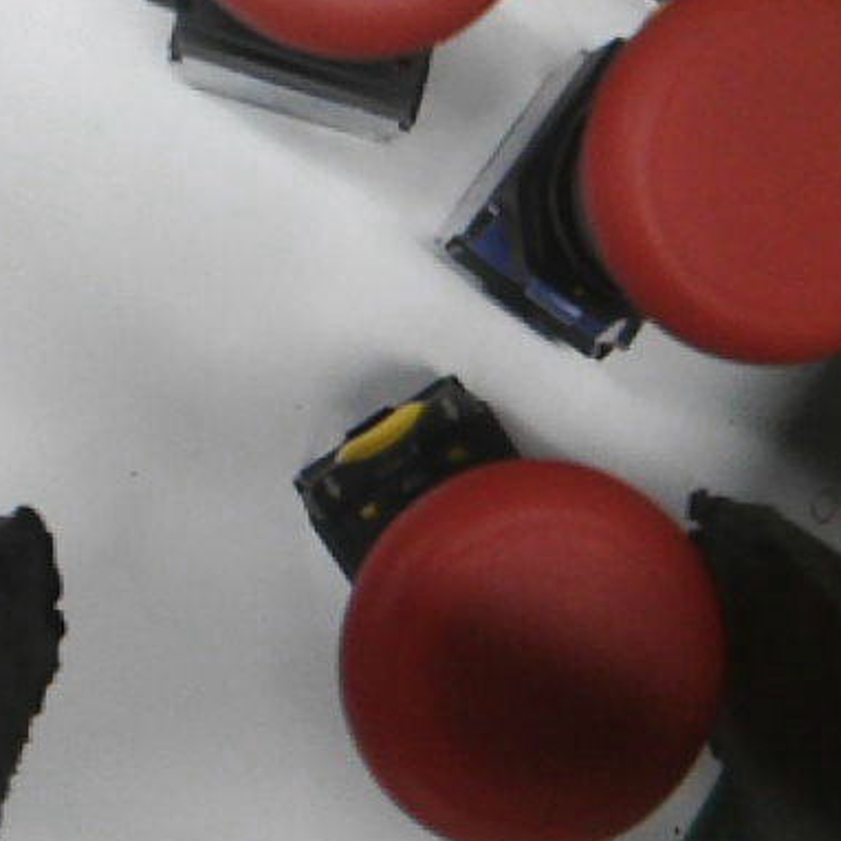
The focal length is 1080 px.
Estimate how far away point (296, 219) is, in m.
0.18
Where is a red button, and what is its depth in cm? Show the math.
Pixel: (531, 657)
Opposite edges: (342, 658), (723, 658)
Size in the image = 723 - 342 = 381 px
Real size ≈ 3.9 cm
Distance from the camera = focal length * real size / size in the image = 1080 * 3.9 / 381 = 11.1 cm
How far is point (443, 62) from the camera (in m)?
0.18
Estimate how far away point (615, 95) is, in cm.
10.7
